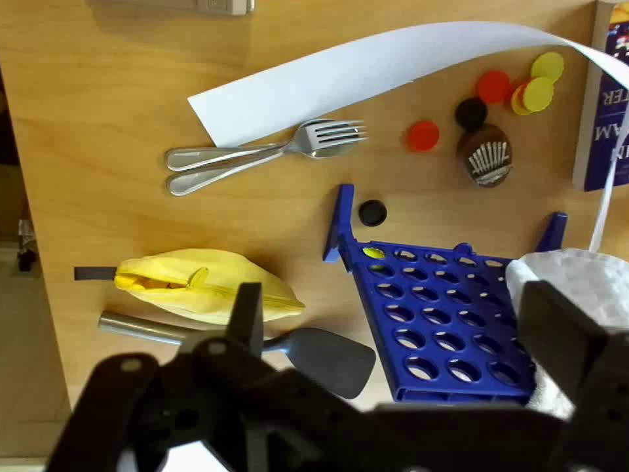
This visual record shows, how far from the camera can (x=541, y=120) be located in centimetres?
51.3

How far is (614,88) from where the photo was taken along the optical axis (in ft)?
1.548

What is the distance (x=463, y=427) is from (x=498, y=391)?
0.292m

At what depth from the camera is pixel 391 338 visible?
383 millimetres

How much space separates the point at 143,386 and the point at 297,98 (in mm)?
391

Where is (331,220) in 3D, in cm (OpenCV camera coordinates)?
(2.0, -1.8, 54.7)

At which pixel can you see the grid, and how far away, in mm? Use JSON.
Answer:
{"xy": [422, 327], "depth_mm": 403}

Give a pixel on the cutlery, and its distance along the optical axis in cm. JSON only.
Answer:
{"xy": [301, 145], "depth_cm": 47.9}

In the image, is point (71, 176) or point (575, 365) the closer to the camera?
point (575, 365)

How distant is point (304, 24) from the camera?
43.4 centimetres

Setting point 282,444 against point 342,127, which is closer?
point 282,444

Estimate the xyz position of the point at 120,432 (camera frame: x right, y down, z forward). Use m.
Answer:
(-0.035, 0.036, 0.086)

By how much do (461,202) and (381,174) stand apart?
0.104 metres

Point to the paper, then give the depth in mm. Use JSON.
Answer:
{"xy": [340, 81], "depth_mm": 450}

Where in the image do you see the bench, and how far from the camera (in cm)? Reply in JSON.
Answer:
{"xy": [78, 164], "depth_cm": 47.6}

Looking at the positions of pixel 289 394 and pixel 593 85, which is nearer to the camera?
pixel 289 394

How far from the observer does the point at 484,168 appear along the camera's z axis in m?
0.510

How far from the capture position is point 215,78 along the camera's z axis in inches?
17.66

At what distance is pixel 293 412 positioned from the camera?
0.281ft

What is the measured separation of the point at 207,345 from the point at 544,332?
0.326 feet

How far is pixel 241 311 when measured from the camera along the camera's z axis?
13.5cm
